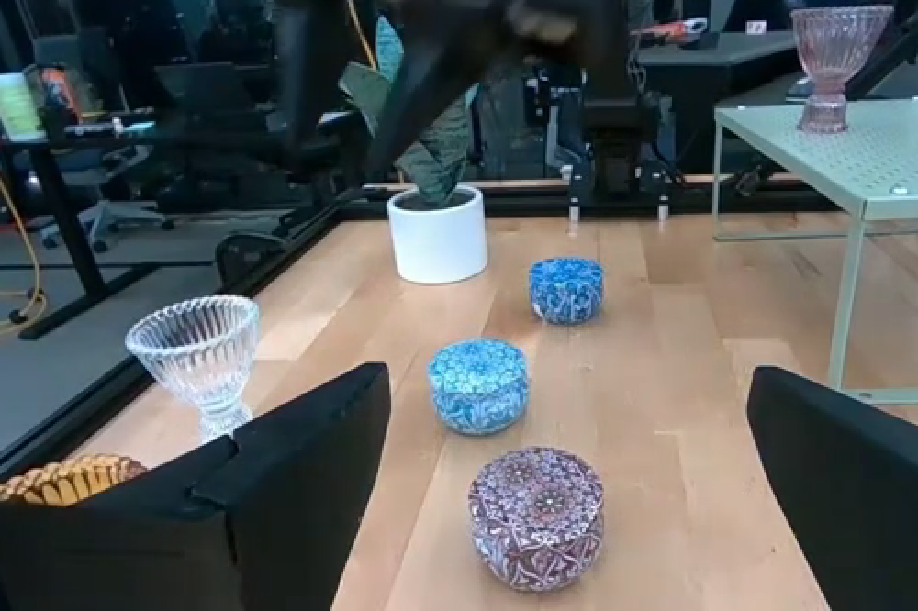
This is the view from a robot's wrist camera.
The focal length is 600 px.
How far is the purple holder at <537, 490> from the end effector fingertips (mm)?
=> 182
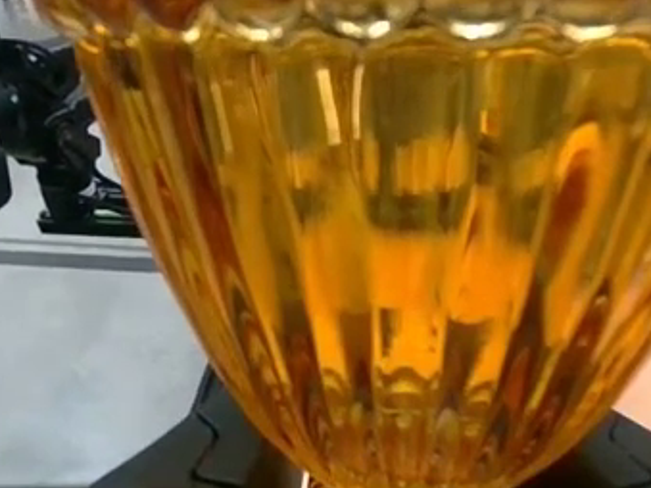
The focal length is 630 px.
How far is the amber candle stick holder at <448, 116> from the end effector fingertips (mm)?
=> 66
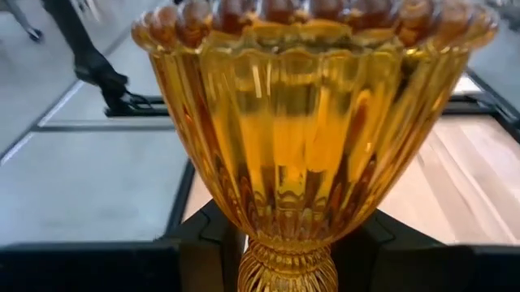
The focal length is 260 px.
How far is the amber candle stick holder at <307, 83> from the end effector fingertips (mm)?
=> 68
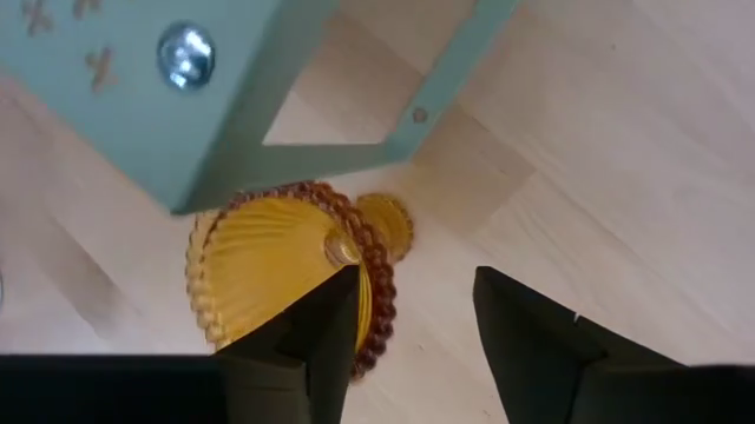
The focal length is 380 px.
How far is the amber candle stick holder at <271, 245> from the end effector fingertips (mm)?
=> 49
